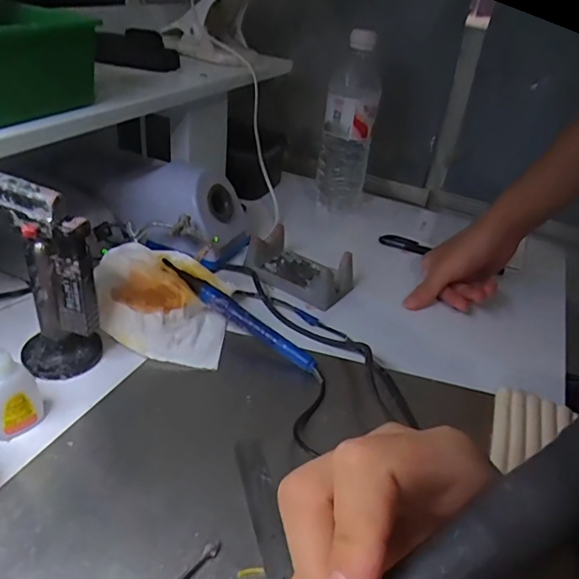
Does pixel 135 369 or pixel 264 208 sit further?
pixel 264 208

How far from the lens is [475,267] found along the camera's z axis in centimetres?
54.3

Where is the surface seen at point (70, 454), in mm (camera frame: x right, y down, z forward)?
(-148, 111, 339)

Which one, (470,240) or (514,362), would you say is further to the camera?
(470,240)

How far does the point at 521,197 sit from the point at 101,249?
16.64 inches

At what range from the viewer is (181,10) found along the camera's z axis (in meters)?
0.73

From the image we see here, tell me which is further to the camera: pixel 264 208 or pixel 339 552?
pixel 264 208

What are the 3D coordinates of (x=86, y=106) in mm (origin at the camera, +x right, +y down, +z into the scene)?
(-177, -160, 439)

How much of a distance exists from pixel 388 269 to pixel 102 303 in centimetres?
33.3

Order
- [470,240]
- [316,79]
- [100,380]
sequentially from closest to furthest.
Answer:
1. [100,380]
2. [470,240]
3. [316,79]

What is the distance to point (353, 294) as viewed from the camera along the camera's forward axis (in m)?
0.54

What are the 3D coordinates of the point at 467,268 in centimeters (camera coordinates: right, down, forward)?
(19.2, -2.2, 54.2)

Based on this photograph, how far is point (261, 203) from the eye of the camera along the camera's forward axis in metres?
0.74

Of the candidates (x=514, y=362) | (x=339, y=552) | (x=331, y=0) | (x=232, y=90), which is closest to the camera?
(x=339, y=552)

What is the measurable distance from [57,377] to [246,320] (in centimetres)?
15.7

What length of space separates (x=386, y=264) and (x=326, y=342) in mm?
190

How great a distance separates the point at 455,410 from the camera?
1.464ft

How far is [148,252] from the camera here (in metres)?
0.48

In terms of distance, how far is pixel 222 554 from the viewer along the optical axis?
28.9cm

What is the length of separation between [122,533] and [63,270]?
18.1cm

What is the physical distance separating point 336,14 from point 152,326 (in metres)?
0.55

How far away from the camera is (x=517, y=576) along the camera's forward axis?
143 mm

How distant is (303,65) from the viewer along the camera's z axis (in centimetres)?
88.0
